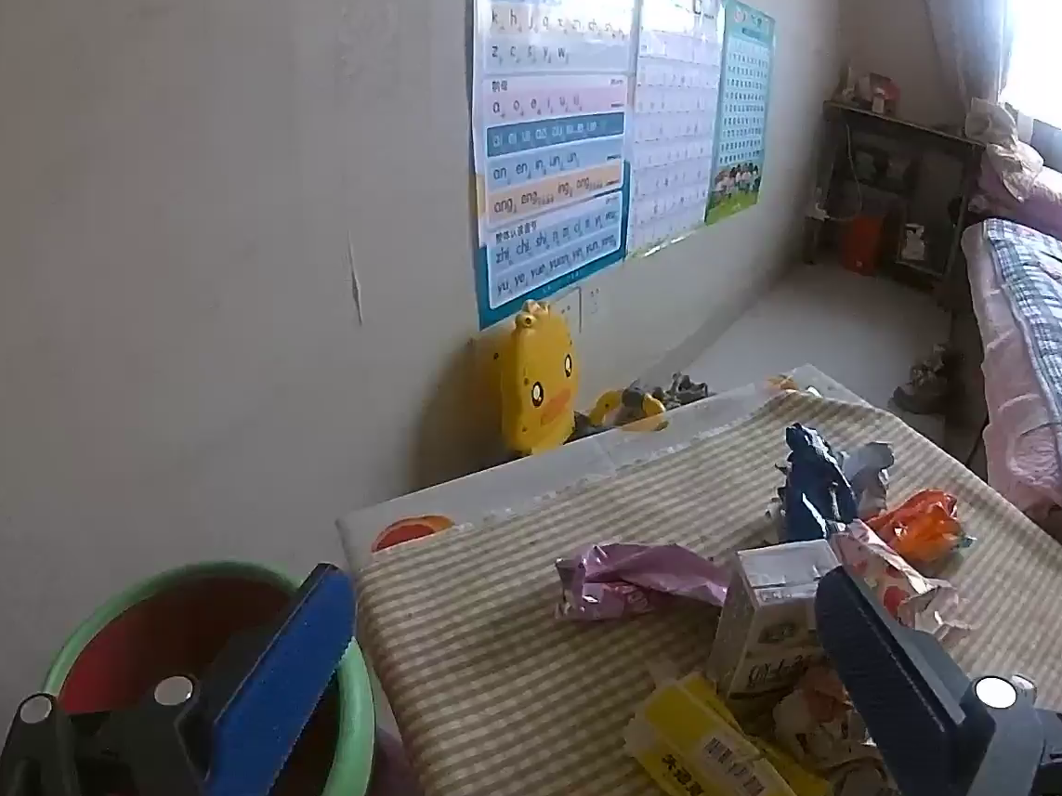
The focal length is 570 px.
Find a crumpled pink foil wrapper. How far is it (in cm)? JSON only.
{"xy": [633, 579], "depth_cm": 35.8}
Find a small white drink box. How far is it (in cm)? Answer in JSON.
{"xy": [761, 624], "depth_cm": 24.3}
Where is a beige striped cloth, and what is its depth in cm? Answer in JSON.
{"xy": [512, 717], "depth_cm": 29.4}
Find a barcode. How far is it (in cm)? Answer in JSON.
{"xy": [726, 773], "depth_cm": 23.8}
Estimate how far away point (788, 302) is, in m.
1.919
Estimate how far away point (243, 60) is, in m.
0.367
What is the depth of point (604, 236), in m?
0.981
